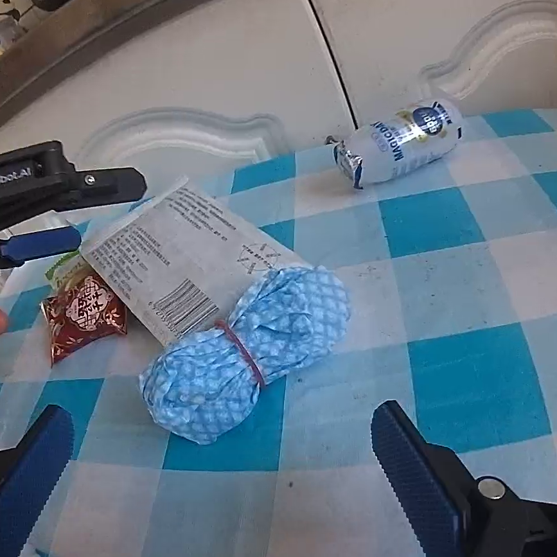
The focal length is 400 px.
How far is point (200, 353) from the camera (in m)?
0.16
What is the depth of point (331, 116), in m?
0.31
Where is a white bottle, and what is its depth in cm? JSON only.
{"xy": [382, 151], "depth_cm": 22.2}
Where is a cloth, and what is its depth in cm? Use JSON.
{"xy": [200, 389], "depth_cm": 15.2}
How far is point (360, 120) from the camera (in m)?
0.31
